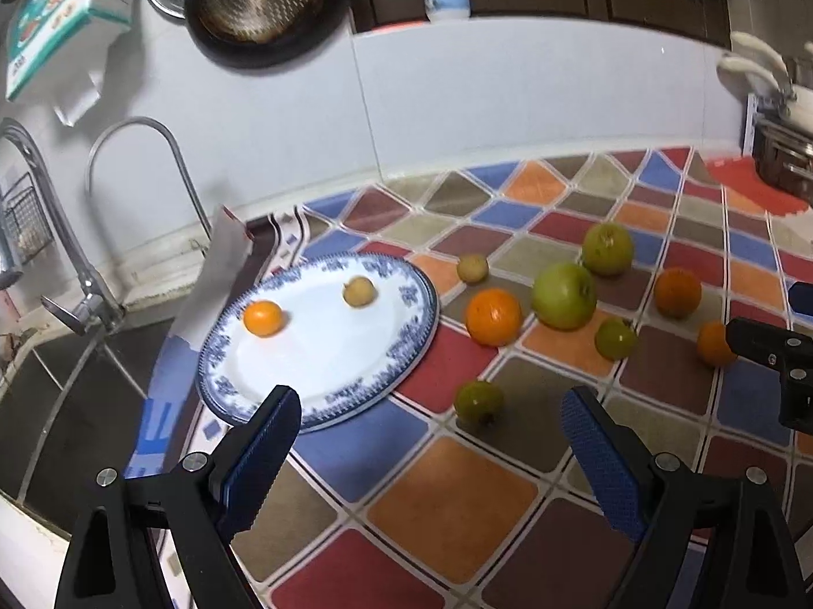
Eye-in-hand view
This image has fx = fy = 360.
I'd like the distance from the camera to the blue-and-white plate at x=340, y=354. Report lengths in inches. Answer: Roughly 10.4 inches.
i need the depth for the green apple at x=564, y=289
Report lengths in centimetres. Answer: 22.9 centimetres.
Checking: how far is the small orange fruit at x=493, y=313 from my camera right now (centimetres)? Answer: Approximately 23.5 centimetres.
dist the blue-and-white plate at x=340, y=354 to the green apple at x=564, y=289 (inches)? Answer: I get 6.8 inches.
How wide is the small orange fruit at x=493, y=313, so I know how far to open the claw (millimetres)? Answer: roughly 39 millimetres
